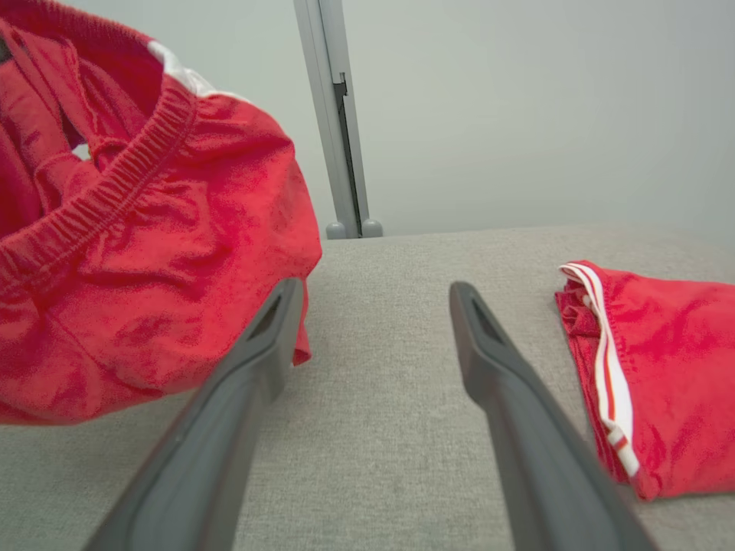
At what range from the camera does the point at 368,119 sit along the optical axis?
0.611 m

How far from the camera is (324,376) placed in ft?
0.853

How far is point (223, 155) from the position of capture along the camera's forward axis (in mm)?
177

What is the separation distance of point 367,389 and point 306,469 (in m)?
0.060

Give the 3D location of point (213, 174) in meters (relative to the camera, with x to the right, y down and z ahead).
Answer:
(-0.073, -0.048, 0.179)

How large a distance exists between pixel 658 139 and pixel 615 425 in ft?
1.962

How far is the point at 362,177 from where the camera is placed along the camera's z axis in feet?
2.211

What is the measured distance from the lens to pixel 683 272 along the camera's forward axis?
0.313 m

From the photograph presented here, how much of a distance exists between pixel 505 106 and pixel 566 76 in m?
0.094

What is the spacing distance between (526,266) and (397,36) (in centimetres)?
40.4

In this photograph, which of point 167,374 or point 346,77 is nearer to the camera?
point 167,374

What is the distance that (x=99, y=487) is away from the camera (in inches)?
8.53

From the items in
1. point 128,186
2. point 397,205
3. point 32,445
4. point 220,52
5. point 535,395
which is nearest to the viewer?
point 535,395

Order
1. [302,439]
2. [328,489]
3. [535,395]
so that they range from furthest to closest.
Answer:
[302,439]
[328,489]
[535,395]

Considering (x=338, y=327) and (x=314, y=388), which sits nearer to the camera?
(x=314, y=388)

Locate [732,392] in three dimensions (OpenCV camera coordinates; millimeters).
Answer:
(196, 63, 187)

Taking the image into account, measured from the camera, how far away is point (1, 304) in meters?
0.133

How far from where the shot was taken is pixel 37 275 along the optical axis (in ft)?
0.455

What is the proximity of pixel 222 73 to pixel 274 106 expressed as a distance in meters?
0.092

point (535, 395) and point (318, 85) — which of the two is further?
point (318, 85)

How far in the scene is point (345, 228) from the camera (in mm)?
737

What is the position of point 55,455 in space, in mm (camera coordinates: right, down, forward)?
(-199, 115, 237)

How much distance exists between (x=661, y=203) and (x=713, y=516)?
2.070 ft
